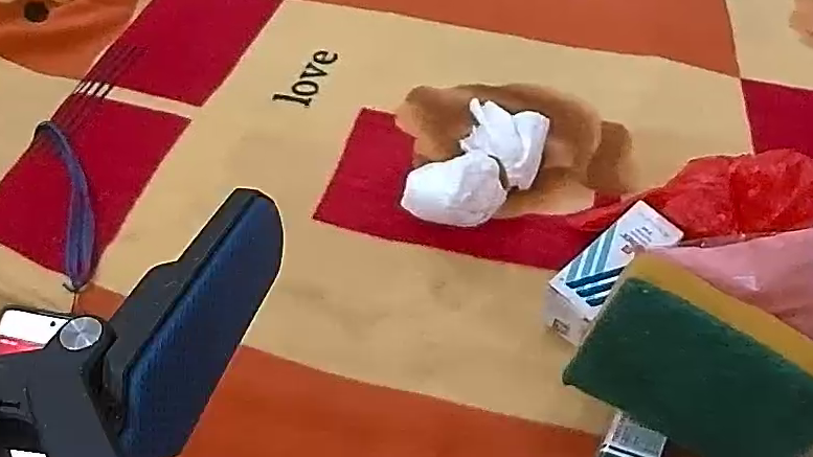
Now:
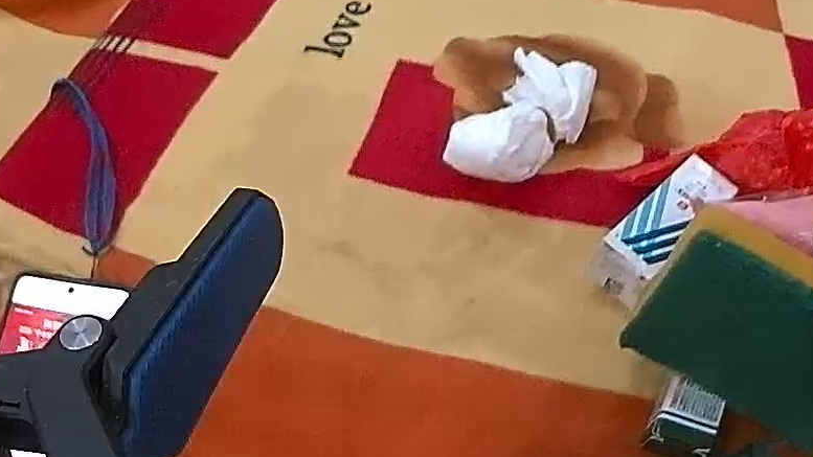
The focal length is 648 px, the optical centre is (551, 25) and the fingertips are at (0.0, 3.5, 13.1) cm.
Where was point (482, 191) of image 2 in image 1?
[439, 236]
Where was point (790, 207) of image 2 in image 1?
[727, 253]
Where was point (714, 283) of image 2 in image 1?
[650, 326]
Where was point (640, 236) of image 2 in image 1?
[584, 280]
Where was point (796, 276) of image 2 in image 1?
[726, 320]
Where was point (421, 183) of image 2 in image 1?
[381, 228]
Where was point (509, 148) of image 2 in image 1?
[462, 195]
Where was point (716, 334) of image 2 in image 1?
[656, 373]
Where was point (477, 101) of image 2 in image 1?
[437, 149]
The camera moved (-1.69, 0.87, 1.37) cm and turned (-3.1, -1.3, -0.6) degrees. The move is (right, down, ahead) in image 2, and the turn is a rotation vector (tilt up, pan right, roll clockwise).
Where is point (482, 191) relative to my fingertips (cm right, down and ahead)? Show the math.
Match in image 1: (439, 236)
Lens distortion: too large to triangulate
Depth by eye ≈ 30.4 cm
Right of the camera ≈ -3.3 cm
Down from the camera ≈ 8.0 cm
Offset = (right, down, depth) − fingertips = (-3.3, 8.0, 30.4) − (0.0, 3.5, 13.1) = (-3.3, 4.5, 17.3) cm
Is that point where the fingertips would close? no
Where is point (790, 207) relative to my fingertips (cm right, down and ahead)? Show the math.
Match in image 1: (727, 253)
Lens distortion: too large to triangulate
Depth by eye ≈ 22.8 cm
Right of the camera ≈ 9.1 cm
Down from the camera ≈ 6.9 cm
Offset = (right, down, depth) − fingertips = (9.1, 6.9, 22.8) − (0.0, 3.5, 13.1) = (9.1, 3.4, 9.7) cm
Is that point where the fingertips would close? no
